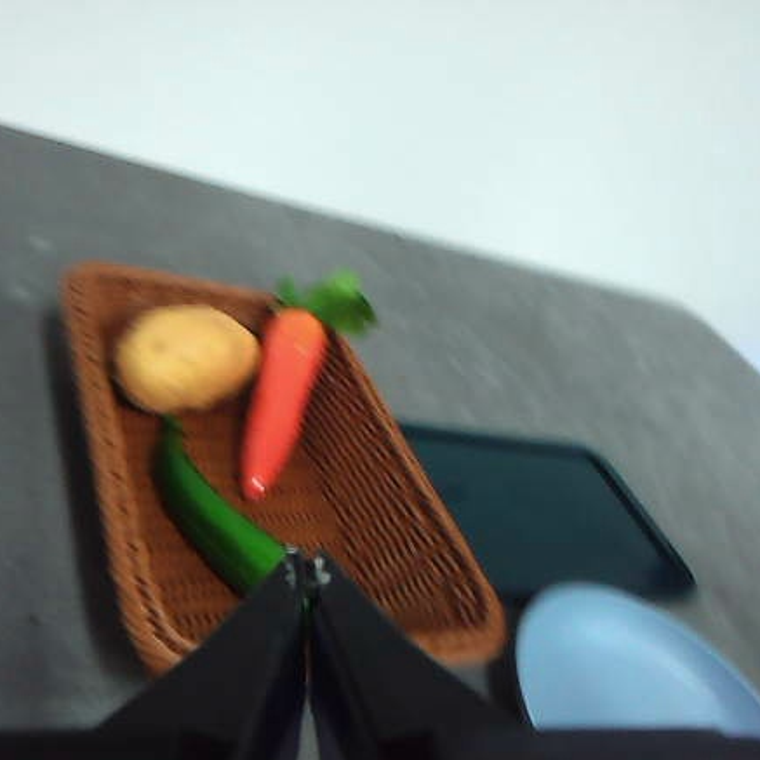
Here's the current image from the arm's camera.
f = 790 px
how far is the orange carrot away from the gripper tips
No need to be exact.
about 14 inches
how far the potato from gripper fingers
No need to be exact.
about 13 inches
What is the lateral distance, with direction, from the gripper tips to the brown wicker basket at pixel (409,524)? No need to be exact.
right by 2 inches
Relative to the hand, does the long dark-green pepper fall on the left or right?
left
Compute the depth of the long dark-green pepper in camera coordinates. No need to be exact.
about 16 inches
The brown wicker basket — how far ahead of the fingertips along the approach axis? No need to be exact.
about 11 inches
